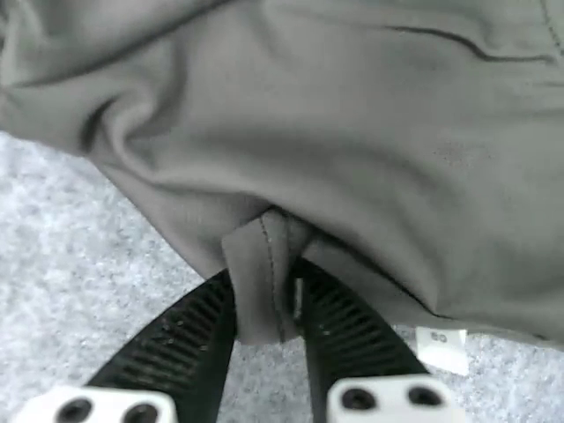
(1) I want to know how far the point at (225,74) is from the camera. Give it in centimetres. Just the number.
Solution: 12.4
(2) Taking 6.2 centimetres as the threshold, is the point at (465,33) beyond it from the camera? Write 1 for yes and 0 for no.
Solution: 1
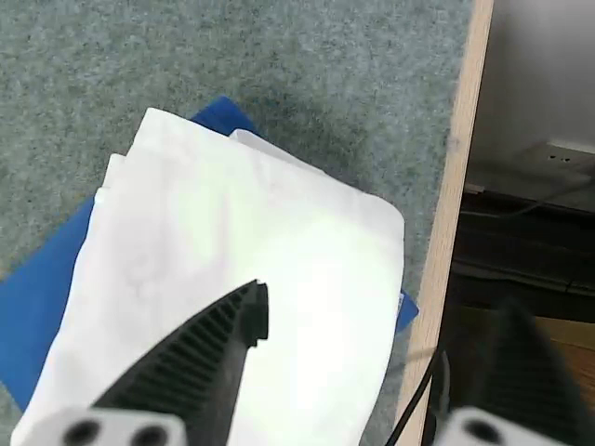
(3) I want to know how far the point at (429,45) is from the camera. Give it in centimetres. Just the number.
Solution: 24.7
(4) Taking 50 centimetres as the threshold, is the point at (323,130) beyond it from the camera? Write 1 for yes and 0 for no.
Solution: 0
